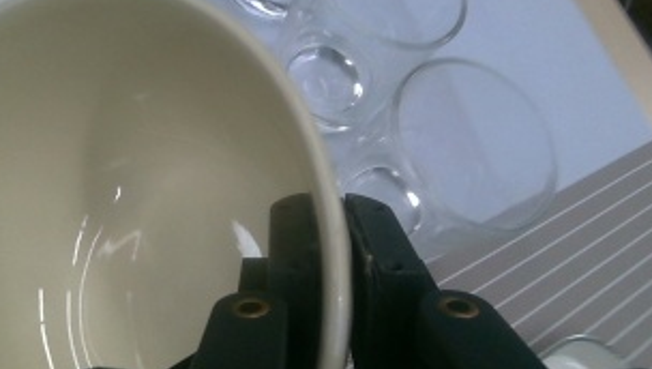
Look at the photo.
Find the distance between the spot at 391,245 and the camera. 8 centimeters.
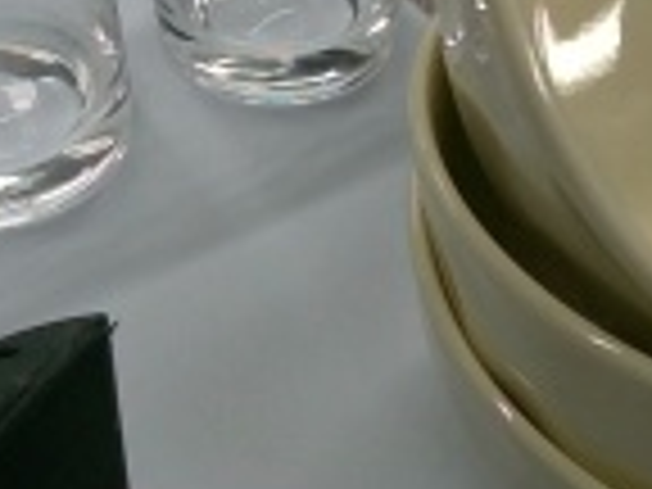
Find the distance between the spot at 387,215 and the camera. 24 centimeters.
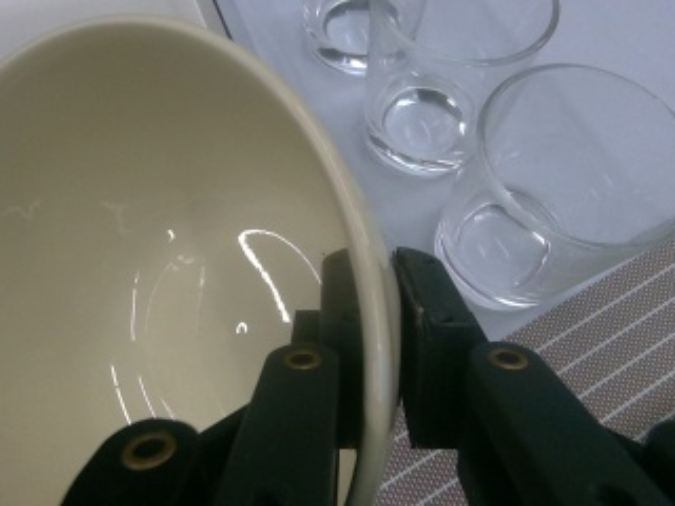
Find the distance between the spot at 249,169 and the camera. 12 centimeters.
